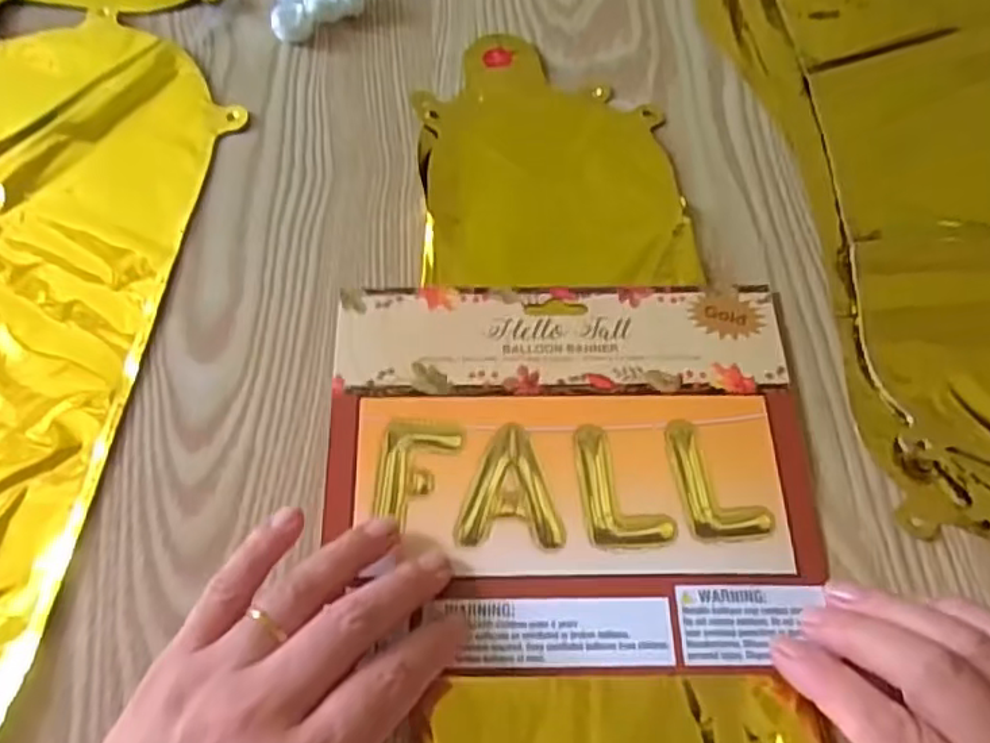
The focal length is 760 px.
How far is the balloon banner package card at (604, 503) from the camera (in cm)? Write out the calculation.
Edges: (325, 484), (813, 484)
True span ~ 19.6 cm
Span in the image = 813 - 325 = 488 px
Depth = focal length * true span / span in the image = 760 * 19.6 / 488 = 30.5 cm
